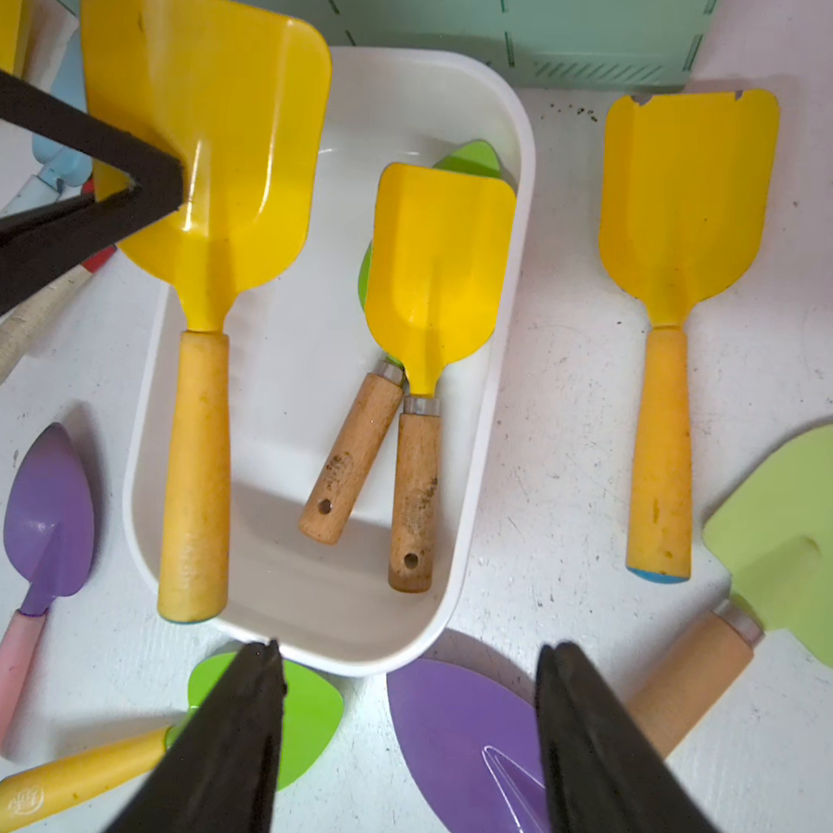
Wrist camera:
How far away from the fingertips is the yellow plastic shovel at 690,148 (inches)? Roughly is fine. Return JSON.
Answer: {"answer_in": 10}
